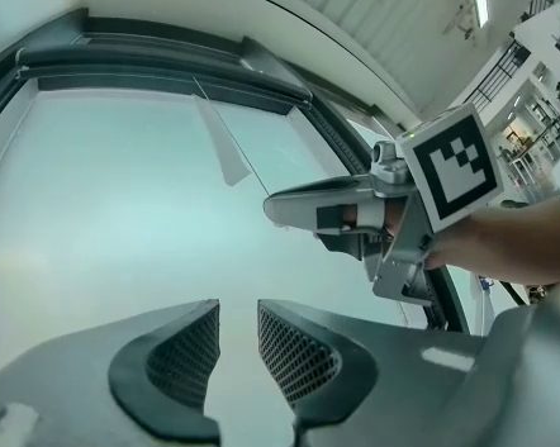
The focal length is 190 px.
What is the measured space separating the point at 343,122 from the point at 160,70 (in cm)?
53.0

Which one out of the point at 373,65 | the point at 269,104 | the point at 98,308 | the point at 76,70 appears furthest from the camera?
the point at 373,65

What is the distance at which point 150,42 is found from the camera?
20.89 inches

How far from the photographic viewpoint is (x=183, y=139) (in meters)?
0.312

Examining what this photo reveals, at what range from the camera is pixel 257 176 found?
379mm

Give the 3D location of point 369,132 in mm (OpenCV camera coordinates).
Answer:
(632, -601, 1216)

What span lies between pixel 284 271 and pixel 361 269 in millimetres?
214

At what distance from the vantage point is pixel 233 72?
390 mm

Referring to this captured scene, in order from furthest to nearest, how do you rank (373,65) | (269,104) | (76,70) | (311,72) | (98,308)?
(373,65), (311,72), (269,104), (76,70), (98,308)

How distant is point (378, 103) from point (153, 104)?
2402 mm

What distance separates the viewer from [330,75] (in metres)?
1.333

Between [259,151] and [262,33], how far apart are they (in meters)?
1.048

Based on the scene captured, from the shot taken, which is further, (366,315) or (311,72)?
(311,72)

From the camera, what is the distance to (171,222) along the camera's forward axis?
9.16 inches

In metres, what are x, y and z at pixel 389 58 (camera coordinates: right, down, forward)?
(1.313, -1.726, 1.603)

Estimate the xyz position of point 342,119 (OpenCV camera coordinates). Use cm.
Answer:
(21.1, -32.2, 56.4)

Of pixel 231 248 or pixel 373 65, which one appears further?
pixel 373 65

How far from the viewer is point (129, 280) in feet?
0.562

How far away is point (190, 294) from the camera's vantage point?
0.678 feet

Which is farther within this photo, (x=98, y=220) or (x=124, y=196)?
(x=124, y=196)

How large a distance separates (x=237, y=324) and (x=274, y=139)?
1.460 ft

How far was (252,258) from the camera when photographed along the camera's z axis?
0.920 ft

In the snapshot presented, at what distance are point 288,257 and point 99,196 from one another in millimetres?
301
